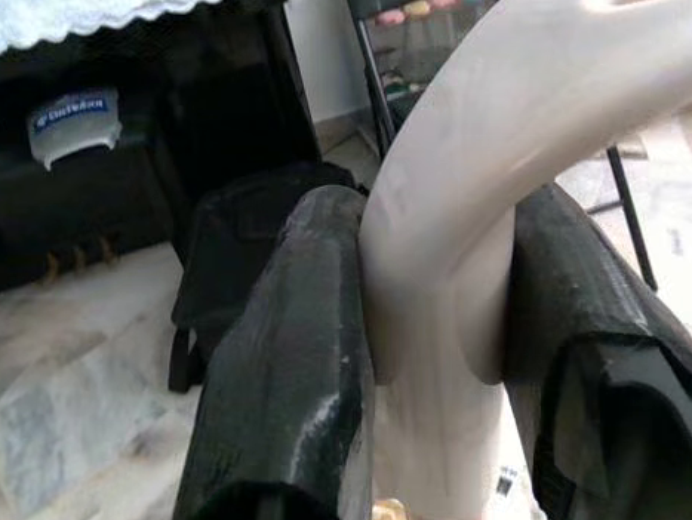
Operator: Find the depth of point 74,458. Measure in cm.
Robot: 110.9 centimetres.
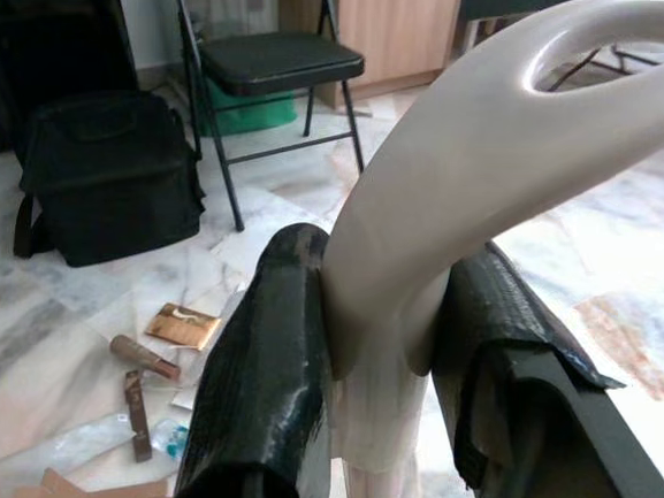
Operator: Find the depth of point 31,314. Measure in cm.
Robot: 100.3 centimetres.
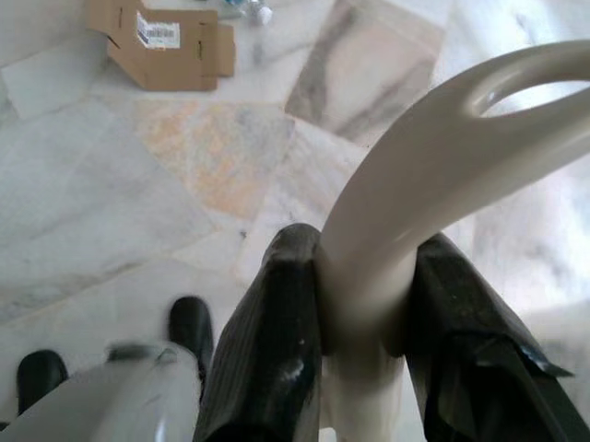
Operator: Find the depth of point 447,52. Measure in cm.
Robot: 79.3 centimetres.
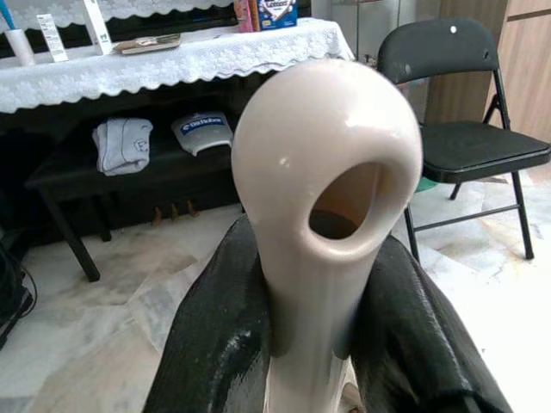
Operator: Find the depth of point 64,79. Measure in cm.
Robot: 98.1 centimetres.
